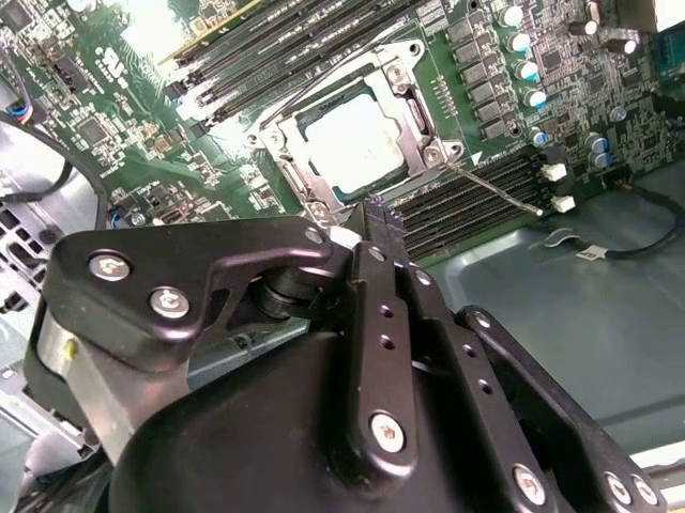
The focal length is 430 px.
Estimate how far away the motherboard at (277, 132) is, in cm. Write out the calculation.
Actual span ≈ 33.3 cm
Edge pixels: (49, 132), (672, 132)
Span in the image = 672 − 49 = 623 px
Distance = focal length × actual span ÷ span in the image = 430 × 33.3 ÷ 623 = 23.0 cm
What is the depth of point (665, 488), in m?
0.127
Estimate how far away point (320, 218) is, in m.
0.248
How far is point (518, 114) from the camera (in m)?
0.219
